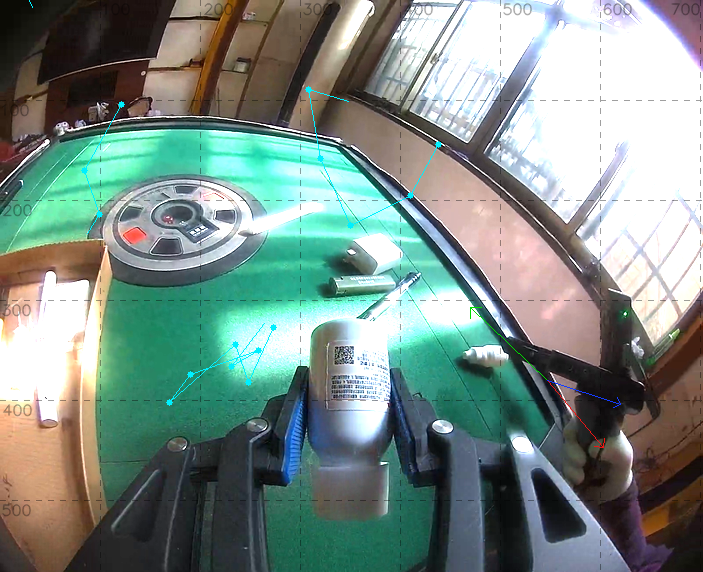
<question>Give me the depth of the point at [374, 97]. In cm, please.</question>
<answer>155.6</answer>
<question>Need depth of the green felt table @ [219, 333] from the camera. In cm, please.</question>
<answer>19.9</answer>
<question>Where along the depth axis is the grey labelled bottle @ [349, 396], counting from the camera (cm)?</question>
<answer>9.1</answer>
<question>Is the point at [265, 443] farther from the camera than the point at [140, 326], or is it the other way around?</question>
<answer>point at [140, 326]</answer>
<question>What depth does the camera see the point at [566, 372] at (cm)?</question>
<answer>17.8</answer>
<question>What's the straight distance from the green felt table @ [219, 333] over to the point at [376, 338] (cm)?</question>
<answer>14.8</answer>
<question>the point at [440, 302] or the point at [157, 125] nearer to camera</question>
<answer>point at [440, 302]</answer>
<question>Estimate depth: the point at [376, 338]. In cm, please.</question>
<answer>10.6</answer>
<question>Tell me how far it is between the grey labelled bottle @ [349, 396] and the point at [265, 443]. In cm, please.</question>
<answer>3.4</answer>
